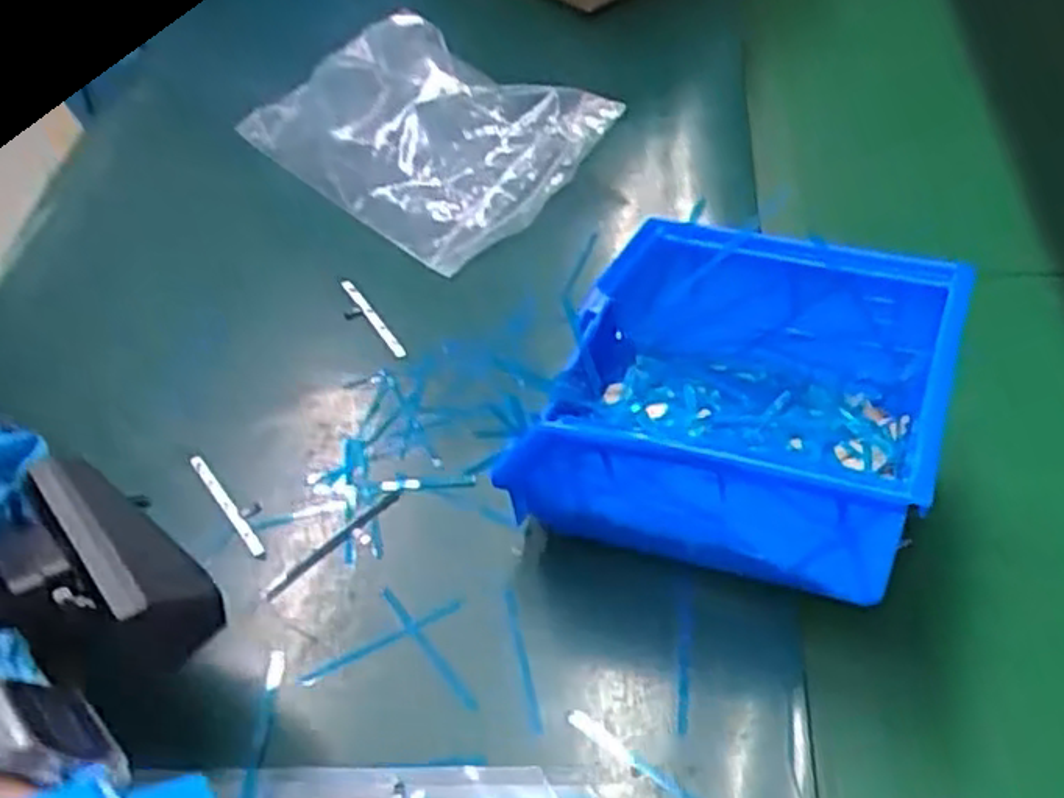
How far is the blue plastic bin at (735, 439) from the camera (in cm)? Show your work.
Opposite edges: (557, 379), (938, 473)
Real size ≈ 13.8 cm
Size in pixels = √((938 - 557)² + (473 - 379)²) = 392 px
Focal length ≈ 1010 px
Depth = focal length × real size / size in pixels = 1010 × 13.8 / 392 = 35.6 cm
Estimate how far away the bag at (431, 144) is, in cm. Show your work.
Opposite edges: (238, 132), (624, 105)
Real size ≈ 20.2 cm
Size in pixels = √((624 - 238)² + (132 - 105)²) = 387 px
Depth = focal length × real size / size in pixels = 1010 × 20.2 / 387 = 52.7 cm
